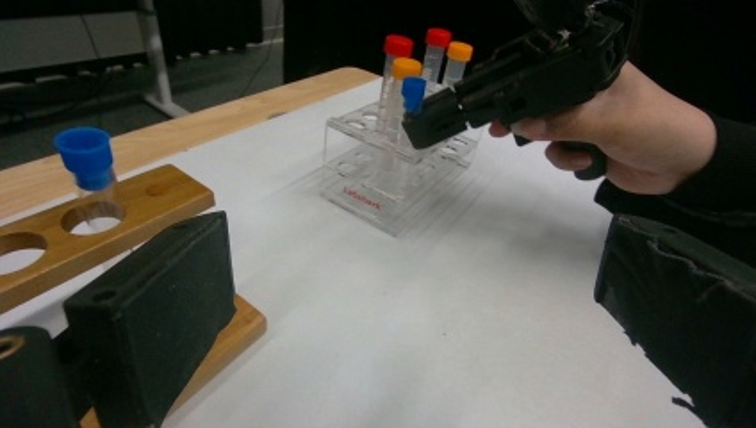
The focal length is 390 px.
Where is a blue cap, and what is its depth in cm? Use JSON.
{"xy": [82, 143], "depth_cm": 14.1}
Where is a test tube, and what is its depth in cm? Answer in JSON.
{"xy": [460, 49], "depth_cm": 34.4}
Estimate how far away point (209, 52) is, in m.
2.276
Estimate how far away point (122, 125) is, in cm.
154.5
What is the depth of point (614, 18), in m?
0.218
